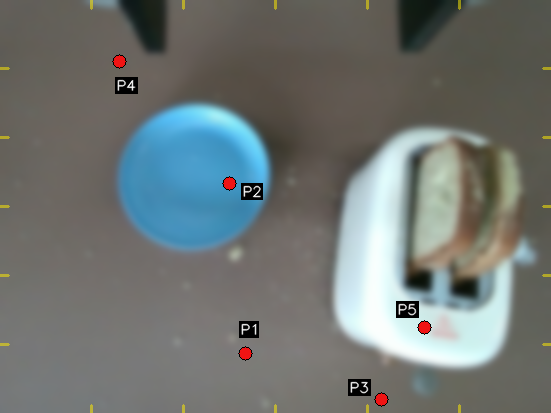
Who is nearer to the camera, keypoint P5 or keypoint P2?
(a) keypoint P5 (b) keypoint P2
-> (a) keypoint P5
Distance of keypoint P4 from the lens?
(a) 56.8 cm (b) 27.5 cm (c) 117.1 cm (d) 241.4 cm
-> (a) 56.8 cm
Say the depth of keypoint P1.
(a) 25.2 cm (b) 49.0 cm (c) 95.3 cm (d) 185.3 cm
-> (b) 49.0 cm
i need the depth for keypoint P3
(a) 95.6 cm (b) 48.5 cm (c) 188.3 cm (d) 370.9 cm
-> (b) 48.5 cm
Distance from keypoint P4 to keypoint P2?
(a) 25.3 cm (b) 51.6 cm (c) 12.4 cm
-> (a) 25.3 cm
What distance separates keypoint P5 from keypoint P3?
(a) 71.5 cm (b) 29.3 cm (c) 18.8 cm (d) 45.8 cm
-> (c) 18.8 cm
